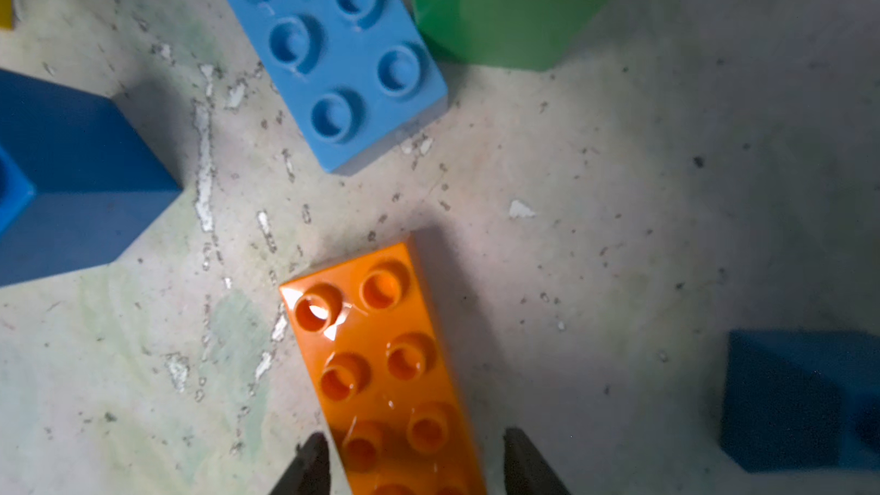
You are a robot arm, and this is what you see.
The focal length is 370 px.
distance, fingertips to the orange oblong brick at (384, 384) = 2.3 centimetres
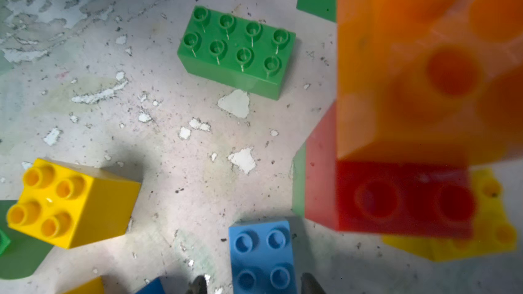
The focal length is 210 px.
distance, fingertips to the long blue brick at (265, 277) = 0.9 centimetres
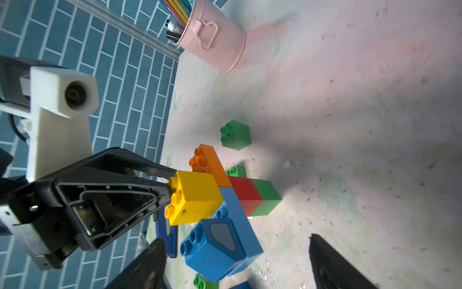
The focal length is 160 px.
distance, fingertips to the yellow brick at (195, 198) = 5.2 centimetres
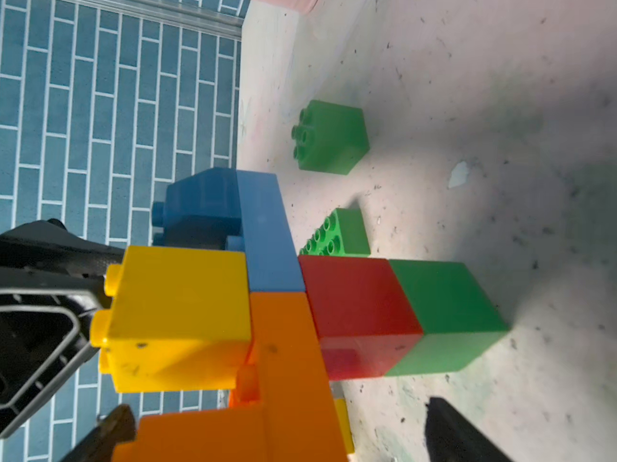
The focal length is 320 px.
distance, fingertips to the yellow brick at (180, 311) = 4.0 centimetres
